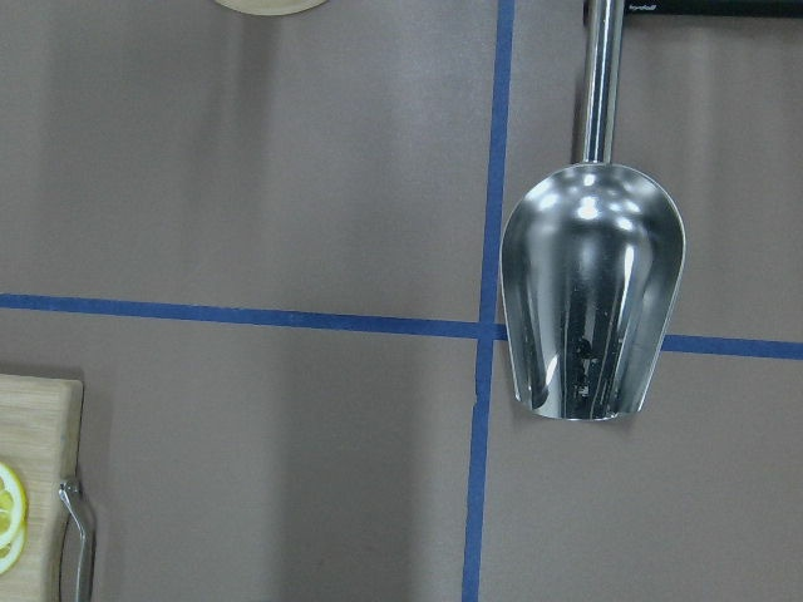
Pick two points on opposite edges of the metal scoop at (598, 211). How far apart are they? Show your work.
Actual size: about 8.3 cm
Endpoints: (526, 196), (683, 229)
Size in pixels = sqrt((683 - 526)^2 + (229 - 196)^2) = 160 px
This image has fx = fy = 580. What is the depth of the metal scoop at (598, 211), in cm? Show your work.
Distance = focal length * actual size / size in pixels = 580 * 8.3 / 160 = 30.1 cm
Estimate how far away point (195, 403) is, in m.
0.371
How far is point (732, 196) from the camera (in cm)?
34.5
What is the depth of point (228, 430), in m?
0.368
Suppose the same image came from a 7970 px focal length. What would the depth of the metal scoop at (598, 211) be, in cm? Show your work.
Distance = focal length * actual size / size in pixels = 7970 * 8.3 / 160 = 413.4 cm
